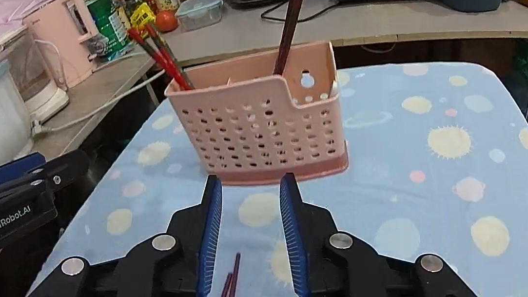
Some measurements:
- Turning the camera which way, left or right, would fail to move the dotted blue cloth @ [449, 173] toward the centre of the frame?
= left
- To put the dotted blue cloth @ [449, 173] dead centre, is aiming the camera a bit more to the left the correct fix?
= no
